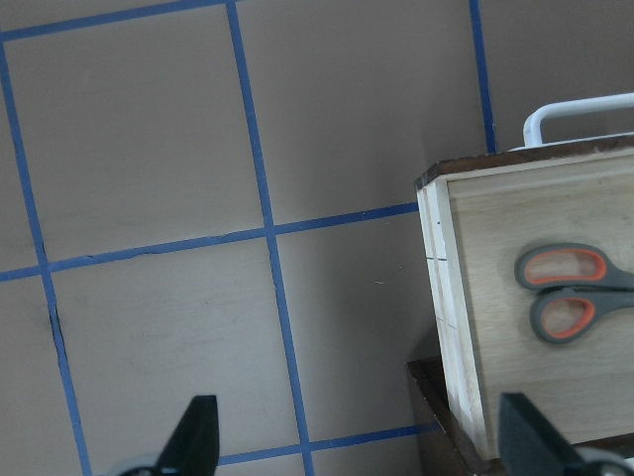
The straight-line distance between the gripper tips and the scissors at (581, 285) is 28 cm.
